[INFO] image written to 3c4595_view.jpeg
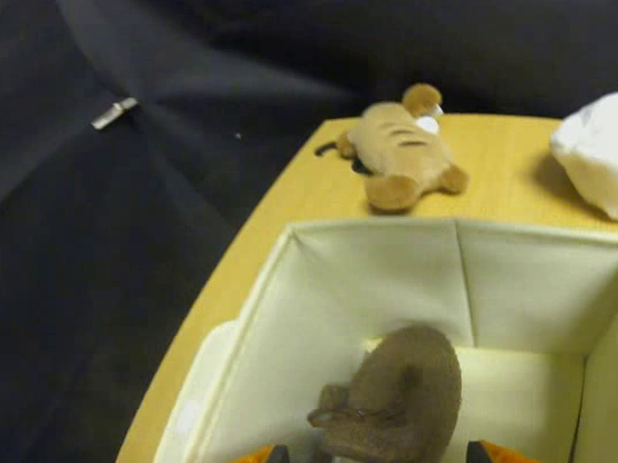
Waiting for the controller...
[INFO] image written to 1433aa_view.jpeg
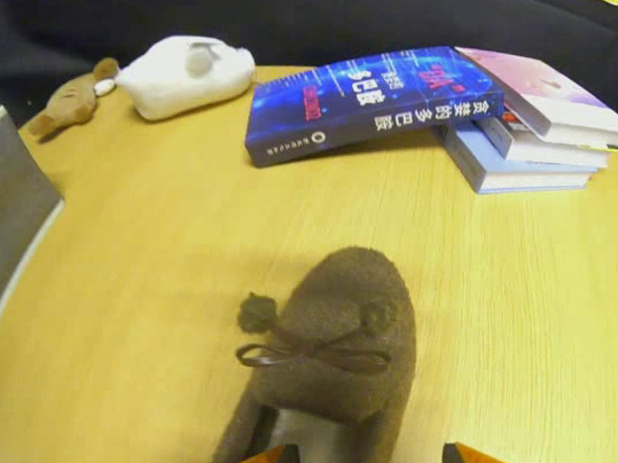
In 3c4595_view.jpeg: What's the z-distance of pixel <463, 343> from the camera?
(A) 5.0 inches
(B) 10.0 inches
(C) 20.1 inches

(B)

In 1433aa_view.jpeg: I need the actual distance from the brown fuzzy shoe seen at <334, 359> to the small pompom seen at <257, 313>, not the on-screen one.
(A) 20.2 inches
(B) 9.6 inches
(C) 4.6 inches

(C)

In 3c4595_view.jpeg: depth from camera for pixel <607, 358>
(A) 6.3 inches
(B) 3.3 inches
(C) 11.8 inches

(A)

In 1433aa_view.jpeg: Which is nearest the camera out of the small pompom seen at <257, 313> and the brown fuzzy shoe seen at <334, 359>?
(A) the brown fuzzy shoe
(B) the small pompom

(A)

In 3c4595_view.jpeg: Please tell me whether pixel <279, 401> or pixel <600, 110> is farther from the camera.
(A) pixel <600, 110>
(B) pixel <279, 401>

(A)

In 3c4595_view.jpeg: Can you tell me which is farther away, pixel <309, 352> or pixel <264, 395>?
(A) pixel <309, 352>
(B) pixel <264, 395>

(A)

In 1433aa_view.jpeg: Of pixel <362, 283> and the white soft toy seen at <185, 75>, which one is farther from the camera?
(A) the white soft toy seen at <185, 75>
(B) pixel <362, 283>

(A)

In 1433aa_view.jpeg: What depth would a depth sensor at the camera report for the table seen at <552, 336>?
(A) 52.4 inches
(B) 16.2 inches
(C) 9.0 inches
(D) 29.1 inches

(C)

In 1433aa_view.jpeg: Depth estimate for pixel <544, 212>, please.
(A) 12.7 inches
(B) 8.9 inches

(A)

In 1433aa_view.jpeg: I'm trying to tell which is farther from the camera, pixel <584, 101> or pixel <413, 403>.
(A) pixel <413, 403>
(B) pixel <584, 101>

(B)

